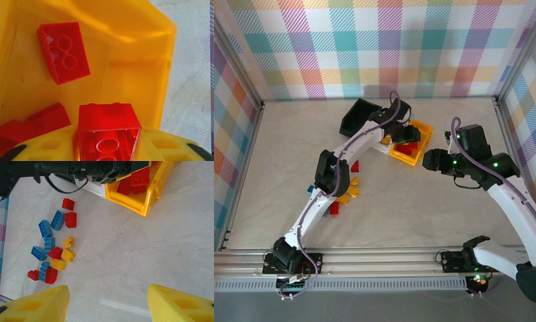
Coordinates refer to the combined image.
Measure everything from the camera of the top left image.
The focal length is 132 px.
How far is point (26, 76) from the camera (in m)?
0.116
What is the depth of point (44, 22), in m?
0.120
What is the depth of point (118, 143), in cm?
6.7
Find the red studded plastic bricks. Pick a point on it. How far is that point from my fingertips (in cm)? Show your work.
Where the fingertips would meet: at (106, 130), depth ≈ 9.3 cm
Red studded plastic bricks: at (63, 52), depth ≈ 11.2 cm
Forward = object depth - fingertip depth = 11.2 - 9.3 = 1.9 cm
Right of the fingertips ≈ -3.6 cm
Down from the fingertips ≈ -6.0 cm
Distance = √(forward² + right² + down²) = √(1.9² + (-3.6)² + (-6.0)²) = 7.3 cm
